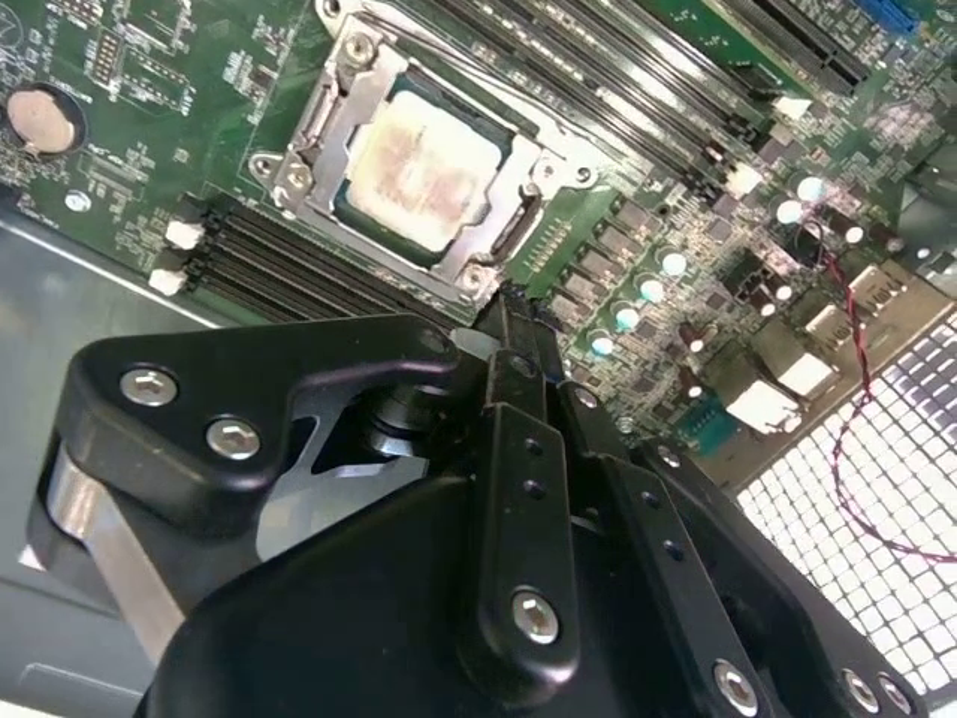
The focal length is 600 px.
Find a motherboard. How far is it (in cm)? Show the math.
Location: (660, 165)
Endpoints: (57, 229), (897, 229)
Size in the image = 897 - 57 = 840 px
Actual size ≈ 30.3 cm
Distance from the camera = focal length × actual size / size in the image = 600 × 30.3 / 840 = 21.6 cm
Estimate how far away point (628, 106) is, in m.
0.189
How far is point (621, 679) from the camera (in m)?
0.067
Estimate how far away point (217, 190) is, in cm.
20.6
